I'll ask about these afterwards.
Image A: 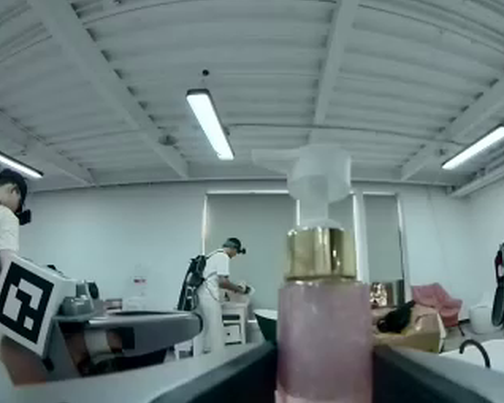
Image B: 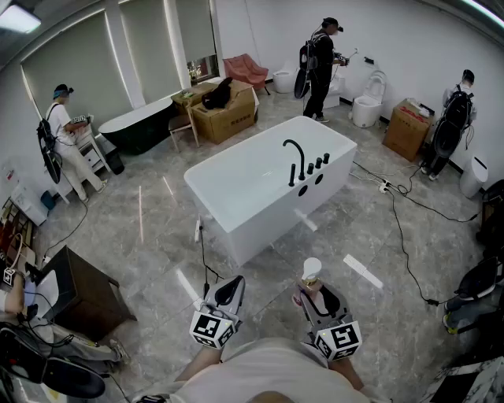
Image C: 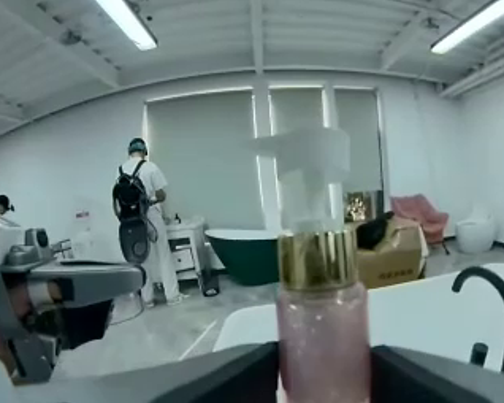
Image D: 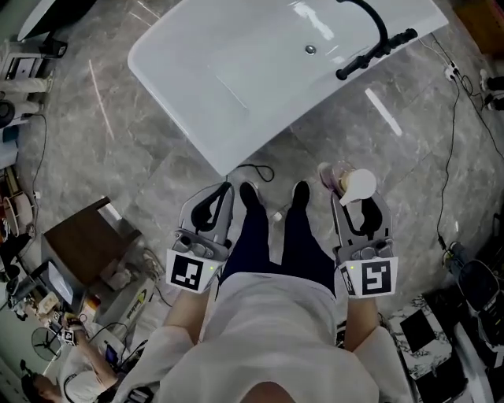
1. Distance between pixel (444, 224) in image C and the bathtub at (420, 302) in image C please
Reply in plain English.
About 2.57 m apart.
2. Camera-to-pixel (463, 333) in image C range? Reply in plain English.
Around 0.49 m.
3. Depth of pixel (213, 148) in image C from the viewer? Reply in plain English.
I'd say 3.39 m.
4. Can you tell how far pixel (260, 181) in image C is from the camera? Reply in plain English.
About 3.36 m from the camera.
